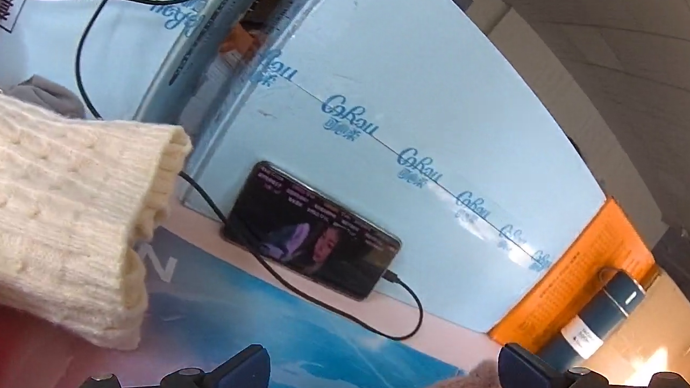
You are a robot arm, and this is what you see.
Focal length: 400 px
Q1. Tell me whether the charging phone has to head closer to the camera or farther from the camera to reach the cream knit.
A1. closer

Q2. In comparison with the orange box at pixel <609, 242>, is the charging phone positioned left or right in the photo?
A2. left

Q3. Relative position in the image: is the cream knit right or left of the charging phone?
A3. left

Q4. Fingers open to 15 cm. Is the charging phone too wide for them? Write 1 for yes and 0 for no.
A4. 0

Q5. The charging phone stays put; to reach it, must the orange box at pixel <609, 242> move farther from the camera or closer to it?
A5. closer

